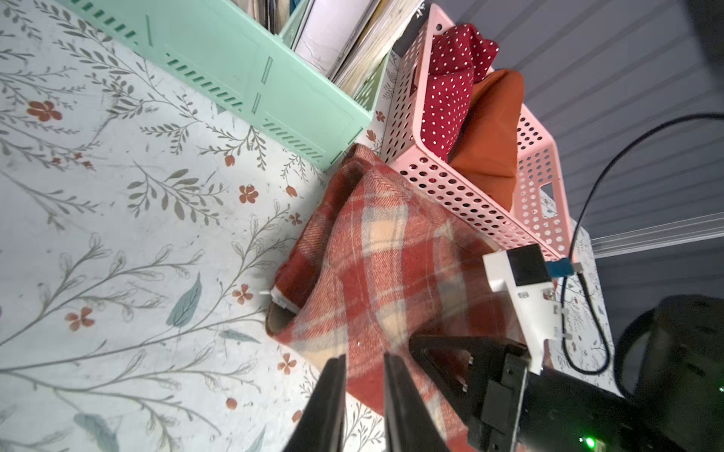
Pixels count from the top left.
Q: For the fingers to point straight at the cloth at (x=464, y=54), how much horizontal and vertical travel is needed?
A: 0.140 metres to the right, then 0.127 metres up
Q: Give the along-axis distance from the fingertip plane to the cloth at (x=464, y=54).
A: About 0.342 metres
